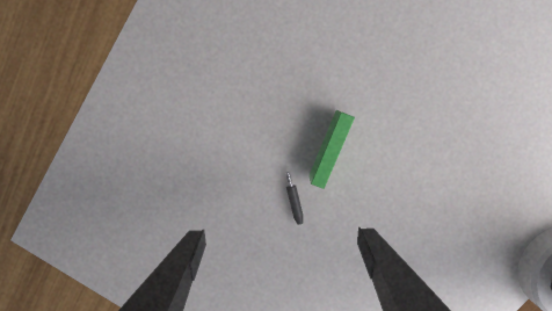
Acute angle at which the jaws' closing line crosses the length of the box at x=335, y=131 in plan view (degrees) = 68°
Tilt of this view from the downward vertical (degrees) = 12°
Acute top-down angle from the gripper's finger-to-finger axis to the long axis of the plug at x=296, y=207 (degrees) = 77°
